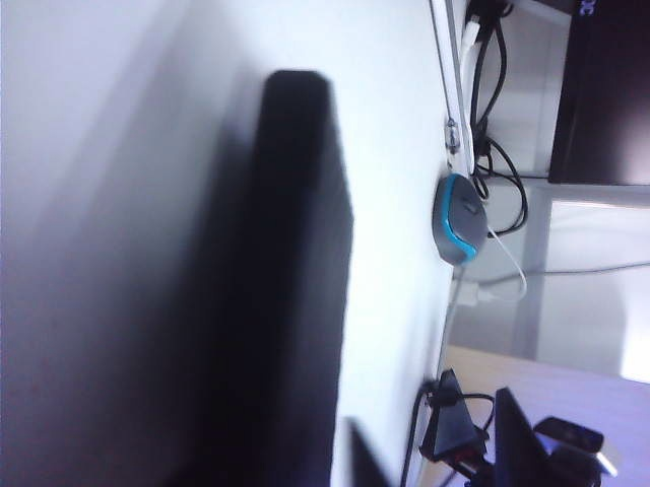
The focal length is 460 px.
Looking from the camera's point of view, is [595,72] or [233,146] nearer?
[233,146]

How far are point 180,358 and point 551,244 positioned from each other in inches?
30.20

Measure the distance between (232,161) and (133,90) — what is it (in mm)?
34

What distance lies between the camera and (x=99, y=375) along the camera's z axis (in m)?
0.084

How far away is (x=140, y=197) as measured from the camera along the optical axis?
0.092 metres

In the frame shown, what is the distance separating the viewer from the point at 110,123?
0.084m

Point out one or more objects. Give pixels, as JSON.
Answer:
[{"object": "drive", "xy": [295, 303]}]

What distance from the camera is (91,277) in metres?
0.083

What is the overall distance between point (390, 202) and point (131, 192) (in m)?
0.189

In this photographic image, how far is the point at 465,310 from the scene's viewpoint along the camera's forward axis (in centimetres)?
76.0

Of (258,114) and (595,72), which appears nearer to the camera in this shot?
(258,114)

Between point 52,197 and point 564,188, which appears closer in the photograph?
point 52,197

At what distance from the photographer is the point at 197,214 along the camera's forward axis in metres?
0.108

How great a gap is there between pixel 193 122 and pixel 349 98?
100 millimetres

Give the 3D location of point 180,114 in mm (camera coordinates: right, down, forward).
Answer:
(-34, -29, 101)

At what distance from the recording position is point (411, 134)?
0.974 feet

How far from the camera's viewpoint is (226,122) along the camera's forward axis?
0.117 m

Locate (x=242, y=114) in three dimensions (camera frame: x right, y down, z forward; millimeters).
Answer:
(-24, -35, 123)
